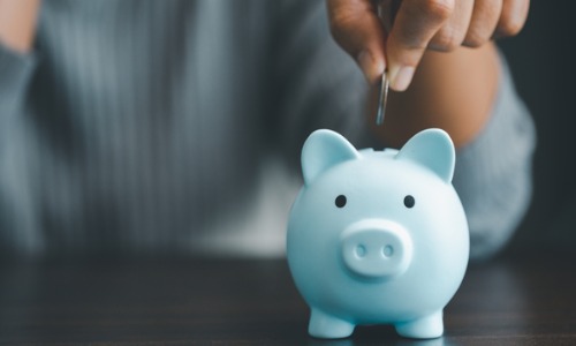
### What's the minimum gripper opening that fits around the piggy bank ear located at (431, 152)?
1.1 in

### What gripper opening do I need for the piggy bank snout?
Somewhere near 1.5 in.

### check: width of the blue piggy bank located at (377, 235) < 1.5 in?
no

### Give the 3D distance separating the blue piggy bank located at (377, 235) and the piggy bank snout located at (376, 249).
They're about 0.3 in apart.

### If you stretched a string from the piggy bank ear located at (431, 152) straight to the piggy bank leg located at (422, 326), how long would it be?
Just about 3.8 in.

